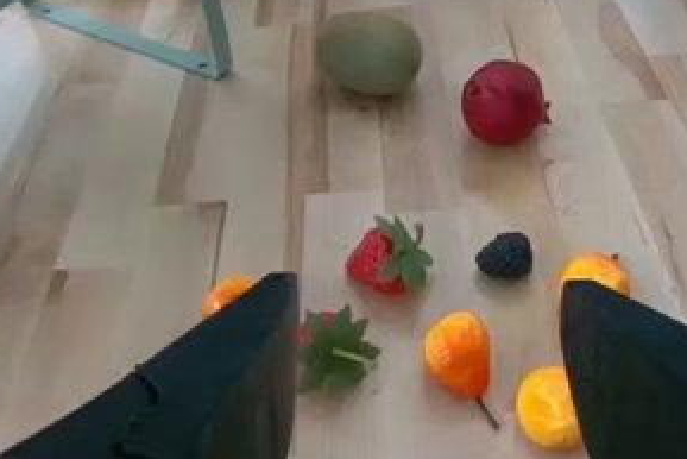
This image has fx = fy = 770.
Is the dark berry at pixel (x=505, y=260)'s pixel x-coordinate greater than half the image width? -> yes
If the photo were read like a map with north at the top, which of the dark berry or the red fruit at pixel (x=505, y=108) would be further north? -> the red fruit
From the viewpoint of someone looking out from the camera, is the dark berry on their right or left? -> right
